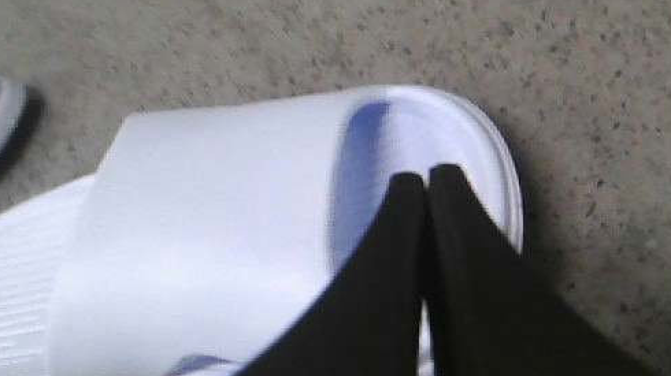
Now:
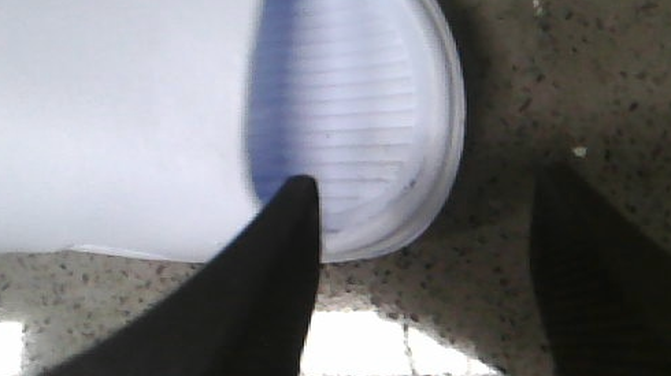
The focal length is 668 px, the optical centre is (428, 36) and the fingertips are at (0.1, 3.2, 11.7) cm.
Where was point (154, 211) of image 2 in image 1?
[250, 307]
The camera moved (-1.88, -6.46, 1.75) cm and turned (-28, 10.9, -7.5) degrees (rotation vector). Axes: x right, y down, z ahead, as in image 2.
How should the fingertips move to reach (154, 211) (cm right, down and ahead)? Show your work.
Same point in image 1: (250, 307)
Lens distortion: small
With the camera's turn undone = (250, 307) rotated by (28, -10.9, 7.5) degrees = (106, -61)
Disparity in y = -61 - 211 = -272 px
Pixels from centre = -61 - 36 = -97 px
Depth = (focal length × move down - pixels from centre × move ahead) / disparity = (668 × (-6.46) - (-97) × 1.75) / (-272) = (-4315.28 - (-169.75)) / (-272) = -4145.53 / (-272) = 15.2 cm
Right of the camera = (x - centre x) × depth / focal length = (154 - 428) × 15.2 / 668 = -6.2 cm
Down from the camera = (y - centre y) × depth / focal length = (211 - 36) × 15.2 / 668 = 4.0 cm
Offset = (right, down, depth) - fingertips = (-6.2, 4.0, 15.2) - (0.1, 3.2, 11.7) = (-6.3, 0.8, 3.5) cm
Between the fingers? no
